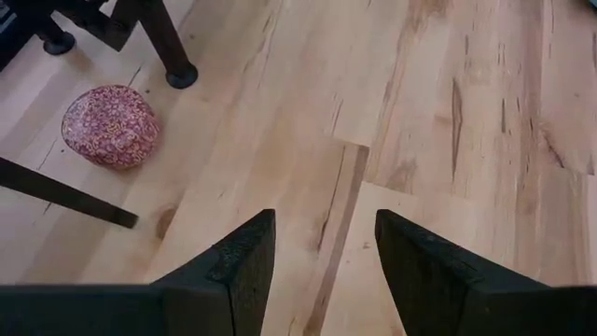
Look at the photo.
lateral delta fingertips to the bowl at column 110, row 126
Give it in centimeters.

Left by 14.9 centimeters

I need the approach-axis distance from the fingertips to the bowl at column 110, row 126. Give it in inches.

About 4.7 inches

